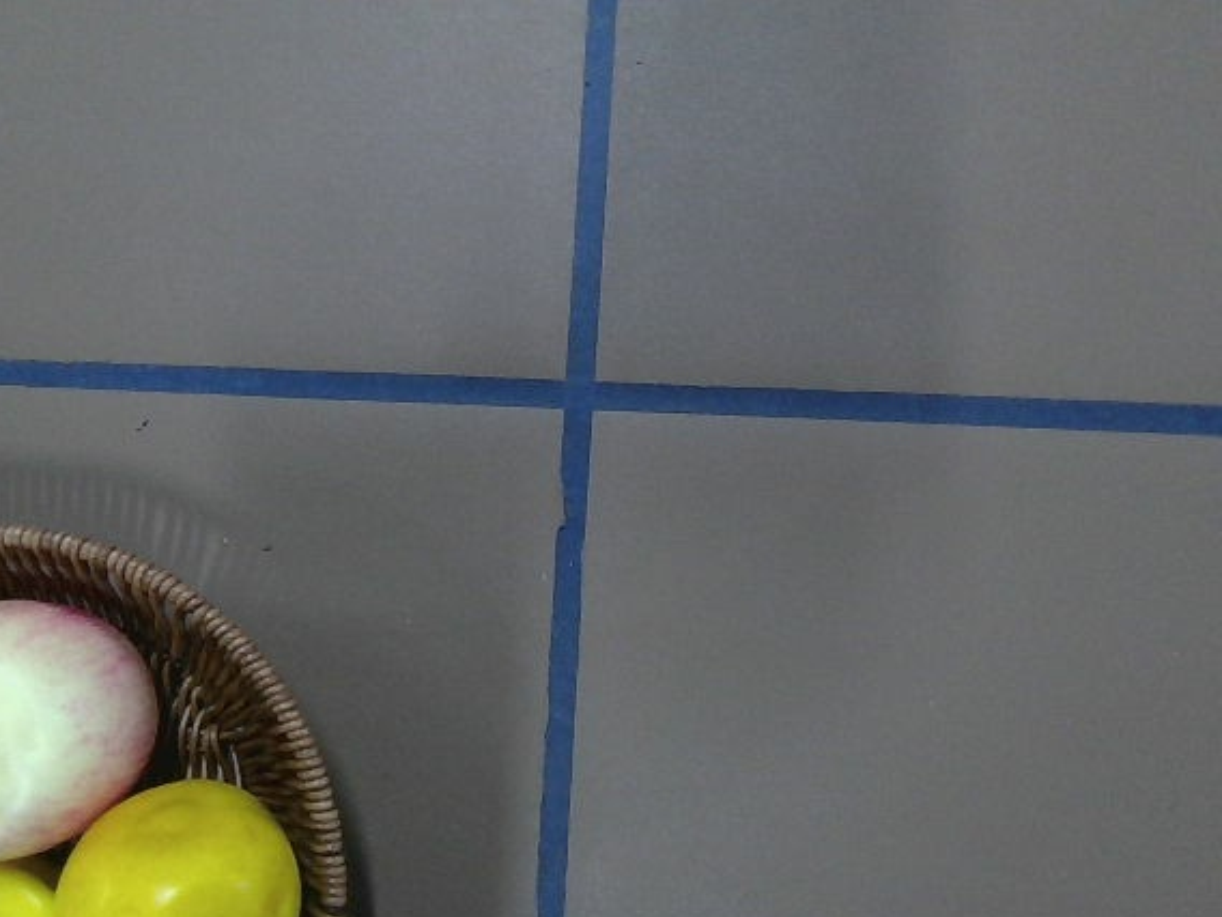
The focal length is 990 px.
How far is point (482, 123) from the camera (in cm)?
35.1
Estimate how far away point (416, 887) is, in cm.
35.3
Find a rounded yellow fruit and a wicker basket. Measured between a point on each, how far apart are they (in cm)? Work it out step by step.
Rounded yellow fruit: at (177, 892), depth ≈ 27.9 cm
Wicker basket: at (235, 728), depth ≈ 34.7 cm
Gap across the image ≈ 3.1 cm
Depth gap = 34.7 - 27.9 = 6.8 cm
Distance = √(gap across the image² + depth gap²) = √(3.1² + 6.8²) = 7.5 cm
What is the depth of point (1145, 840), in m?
0.33
